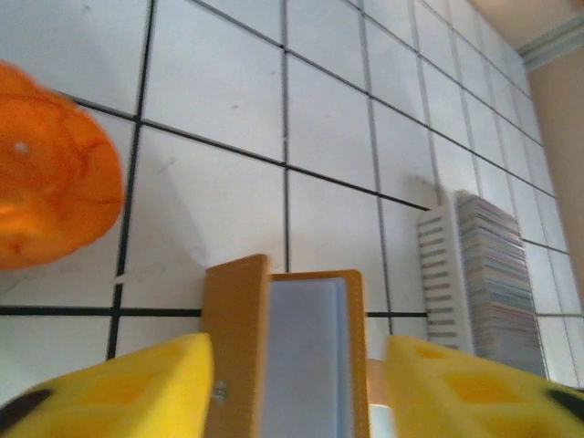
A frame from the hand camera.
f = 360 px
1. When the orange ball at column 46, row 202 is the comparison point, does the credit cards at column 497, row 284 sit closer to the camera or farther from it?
farther
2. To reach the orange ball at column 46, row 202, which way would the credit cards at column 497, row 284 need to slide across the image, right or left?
left
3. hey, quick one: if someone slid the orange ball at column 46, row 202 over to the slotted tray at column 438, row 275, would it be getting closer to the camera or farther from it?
farther
